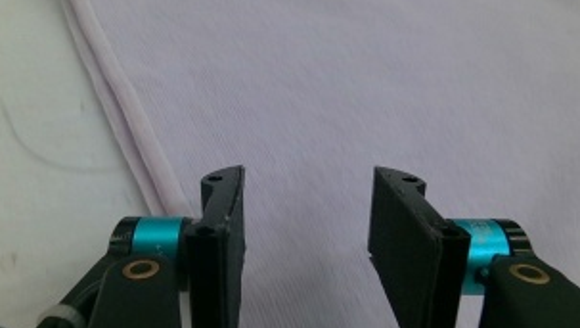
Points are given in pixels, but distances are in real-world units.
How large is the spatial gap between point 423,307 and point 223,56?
0.132m

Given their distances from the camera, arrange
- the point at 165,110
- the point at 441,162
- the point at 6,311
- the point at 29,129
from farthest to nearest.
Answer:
the point at 441,162 > the point at 165,110 > the point at 29,129 > the point at 6,311

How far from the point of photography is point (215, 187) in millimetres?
88

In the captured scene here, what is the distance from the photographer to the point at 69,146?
0.421ft

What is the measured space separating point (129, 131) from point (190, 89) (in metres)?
0.031

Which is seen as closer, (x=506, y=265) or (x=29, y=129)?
(x=506, y=265)

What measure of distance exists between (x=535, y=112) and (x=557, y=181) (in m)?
0.043

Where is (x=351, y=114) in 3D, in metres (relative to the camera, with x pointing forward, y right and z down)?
(0.174, 0.025, -0.020)

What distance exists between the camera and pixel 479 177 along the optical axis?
173 millimetres

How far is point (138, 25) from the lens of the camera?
17.0 centimetres

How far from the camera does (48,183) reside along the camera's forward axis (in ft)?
0.392

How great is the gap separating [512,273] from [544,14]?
27.4cm

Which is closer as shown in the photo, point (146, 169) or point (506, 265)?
point (506, 265)

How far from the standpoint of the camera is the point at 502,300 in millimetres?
66

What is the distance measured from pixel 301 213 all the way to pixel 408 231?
0.061m

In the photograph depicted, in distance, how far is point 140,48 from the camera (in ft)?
0.532

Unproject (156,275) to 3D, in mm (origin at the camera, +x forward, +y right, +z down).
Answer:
(66, -22, 18)

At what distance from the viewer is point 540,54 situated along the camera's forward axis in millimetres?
250

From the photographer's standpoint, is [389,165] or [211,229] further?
[389,165]

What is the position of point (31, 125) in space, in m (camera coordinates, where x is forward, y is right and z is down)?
(0.129, -0.083, -0.012)

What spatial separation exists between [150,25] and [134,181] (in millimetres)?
77

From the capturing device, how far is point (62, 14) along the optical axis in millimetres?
161

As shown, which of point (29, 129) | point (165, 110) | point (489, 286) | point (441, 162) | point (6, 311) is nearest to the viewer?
point (489, 286)
